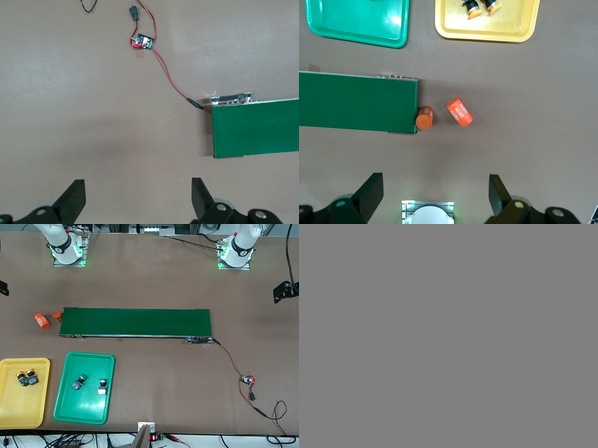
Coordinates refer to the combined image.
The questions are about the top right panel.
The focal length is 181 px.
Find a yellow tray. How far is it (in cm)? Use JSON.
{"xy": [504, 30], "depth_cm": 50.2}
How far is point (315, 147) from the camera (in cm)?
59.8
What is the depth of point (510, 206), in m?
0.104
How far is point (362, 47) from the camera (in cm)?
50.4
